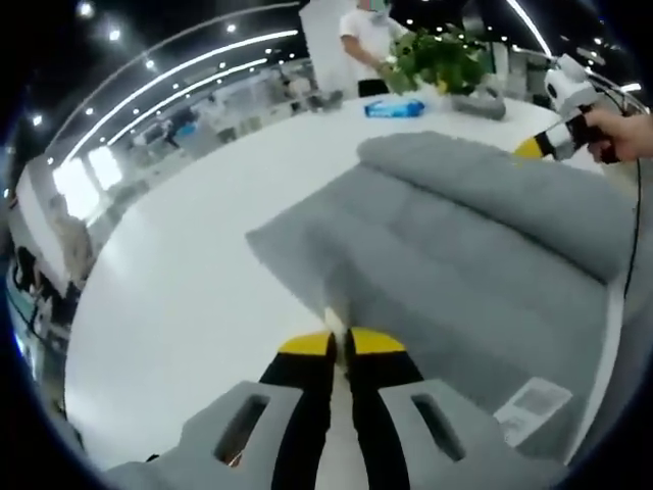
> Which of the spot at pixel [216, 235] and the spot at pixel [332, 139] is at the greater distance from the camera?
the spot at pixel [332, 139]
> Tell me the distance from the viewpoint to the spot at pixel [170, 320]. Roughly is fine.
14 cm
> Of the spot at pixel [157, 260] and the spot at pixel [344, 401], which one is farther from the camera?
the spot at pixel [157, 260]
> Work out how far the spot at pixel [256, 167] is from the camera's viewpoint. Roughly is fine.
35 cm
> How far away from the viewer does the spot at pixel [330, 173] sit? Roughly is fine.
29 cm
